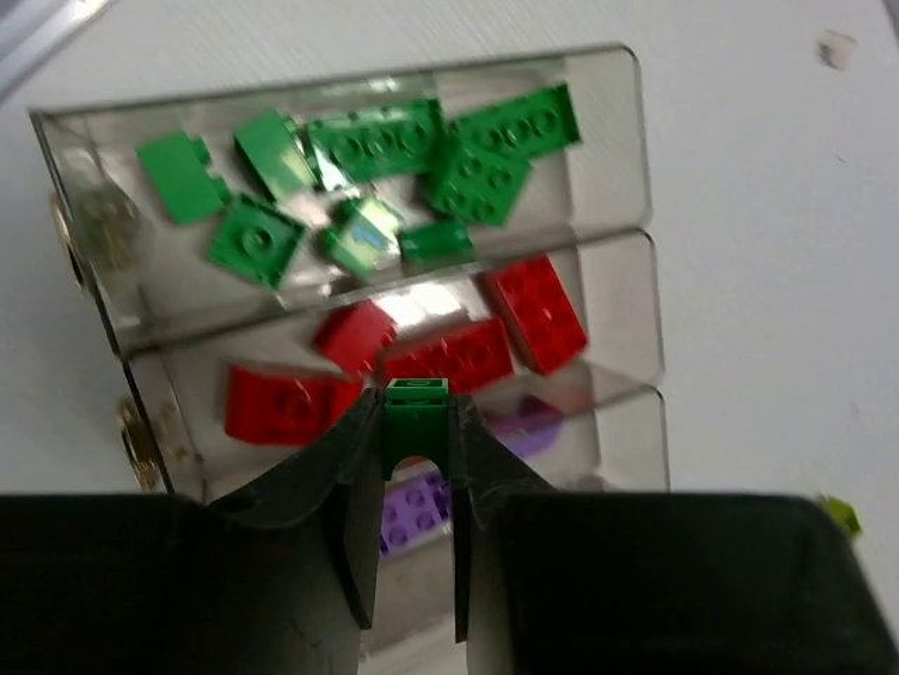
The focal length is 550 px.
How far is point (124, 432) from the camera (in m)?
0.207
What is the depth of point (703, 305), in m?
0.354
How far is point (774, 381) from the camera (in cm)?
39.2
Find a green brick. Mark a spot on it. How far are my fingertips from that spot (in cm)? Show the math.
Where the fingertips would meet: at (419, 405), depth ≈ 14.9 cm
Green brick: at (257, 239), depth ≈ 23.2 cm
Forward = object depth - fingertip depth = 23.2 - 14.9 = 8.3 cm
Right of the fingertips ≈ -7.1 cm
Down from the fingertips ≈ -6.0 cm
Straight-line distance = √(forward² + right² + down²) = √(8.3² + (-7.1)² + (-6.0)²) = 12.5 cm
